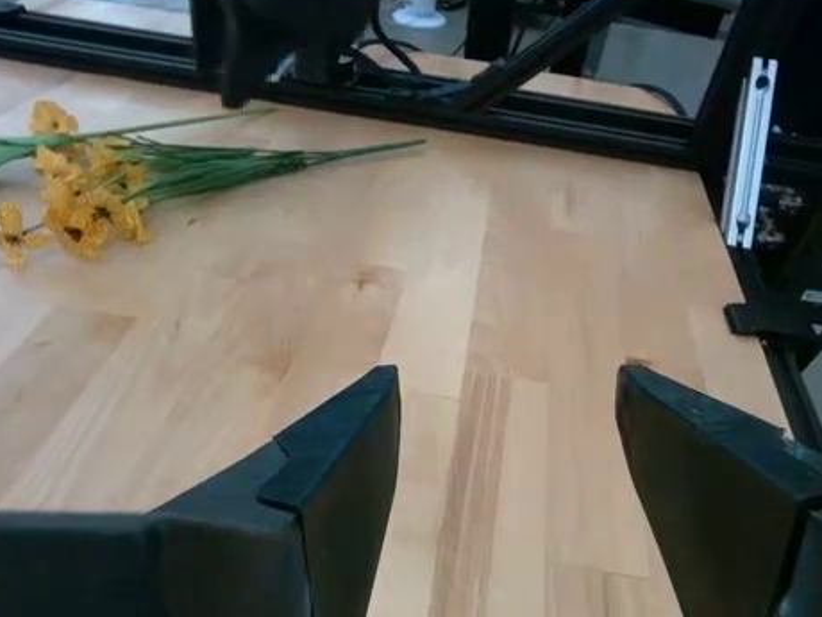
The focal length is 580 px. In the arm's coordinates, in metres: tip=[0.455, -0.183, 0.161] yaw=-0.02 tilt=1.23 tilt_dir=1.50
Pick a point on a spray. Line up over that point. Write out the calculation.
Spray: at (83, 186)
Where the gripper would land: below the image
Gap right in the image ≈ -0.227 m
Gap up in the image ≈ 0.248 m
Image right, in the arm's axes = (cos(yaw), sin(yaw)) = (cos(-0.02), sin(-0.02)) = (1.000, -0.020)
Image up, in the arm's axes = (-sin(yaw), cos(yaw)) = (0.020, 1.000)
Move = gap right × image right + gap up × image up = -0.227 × (1.000, -0.020) + 0.248 × (0.020, 1.000) = (-0.222, 0.253) m
New position = tip + move = (0.455, -0.183) + (-0.222, 0.253) = (0.233, 0.070) m
Distance to move = √((-0.222)² + 0.253²) = 0.337 m
Lined up to begin with (within 0.02 m)? 0.337 ≥ 0.02, so no
